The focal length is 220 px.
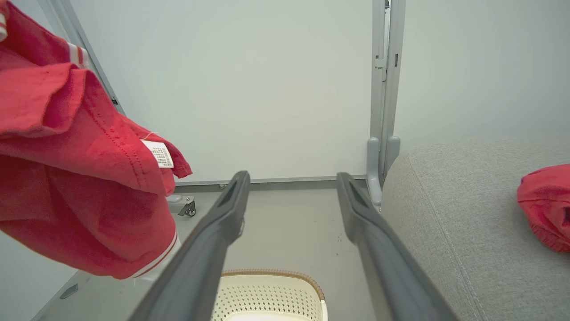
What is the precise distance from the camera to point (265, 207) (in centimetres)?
90.3

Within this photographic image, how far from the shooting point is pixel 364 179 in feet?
2.844

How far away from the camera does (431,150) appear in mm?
453

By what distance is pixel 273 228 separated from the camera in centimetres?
80.0

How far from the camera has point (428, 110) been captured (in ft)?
2.255

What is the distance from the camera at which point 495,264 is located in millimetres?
240

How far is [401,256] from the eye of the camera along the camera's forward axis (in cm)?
6.5

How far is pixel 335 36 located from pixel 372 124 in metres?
0.304

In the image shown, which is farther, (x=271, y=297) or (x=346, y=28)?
(x=346, y=28)

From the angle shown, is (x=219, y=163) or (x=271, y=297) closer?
(x=271, y=297)

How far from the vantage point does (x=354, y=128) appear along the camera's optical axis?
76.2 cm

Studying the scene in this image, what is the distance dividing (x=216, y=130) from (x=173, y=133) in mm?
195

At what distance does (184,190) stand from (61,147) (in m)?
1.044

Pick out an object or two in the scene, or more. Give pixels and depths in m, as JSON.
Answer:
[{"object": "grey seat", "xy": [453, 214], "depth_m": 0.316}, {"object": "cream basket", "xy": [267, 290], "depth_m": 0.508}]

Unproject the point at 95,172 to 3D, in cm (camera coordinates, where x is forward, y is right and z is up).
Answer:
(14.6, -13.0, -0.9)

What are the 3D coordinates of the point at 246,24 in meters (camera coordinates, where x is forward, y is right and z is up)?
(0.650, -0.113, 0.406)

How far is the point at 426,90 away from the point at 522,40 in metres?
0.259
